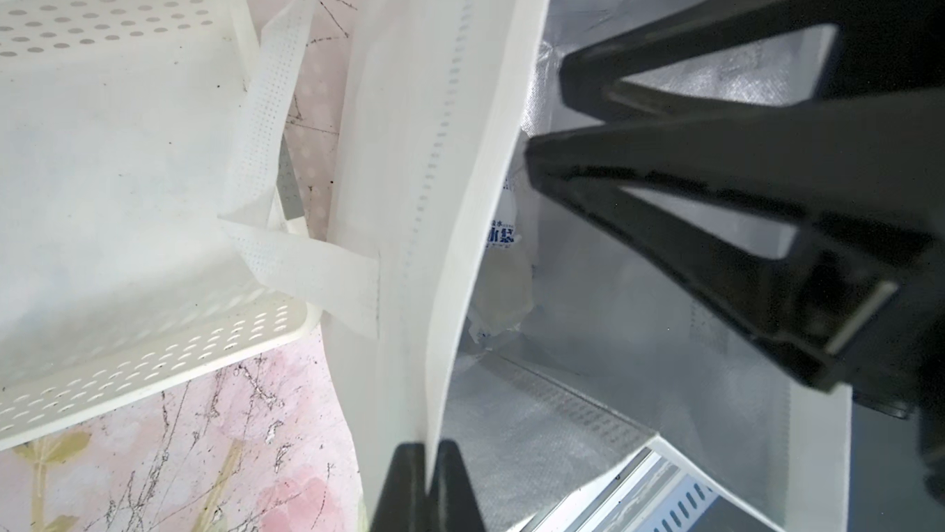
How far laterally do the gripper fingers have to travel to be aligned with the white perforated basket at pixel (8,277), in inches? left 10.9 in
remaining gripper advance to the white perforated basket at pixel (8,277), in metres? 0.196 m
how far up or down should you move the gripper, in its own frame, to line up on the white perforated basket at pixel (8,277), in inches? down 3.7 in
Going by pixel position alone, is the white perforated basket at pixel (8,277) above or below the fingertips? above
